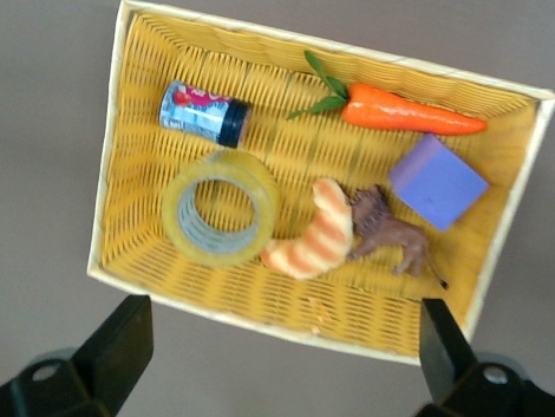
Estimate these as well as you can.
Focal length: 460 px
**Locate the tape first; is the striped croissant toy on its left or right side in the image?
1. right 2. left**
1

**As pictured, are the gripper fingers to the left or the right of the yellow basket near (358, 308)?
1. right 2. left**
2

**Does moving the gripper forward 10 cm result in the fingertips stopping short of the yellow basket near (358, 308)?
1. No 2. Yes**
2

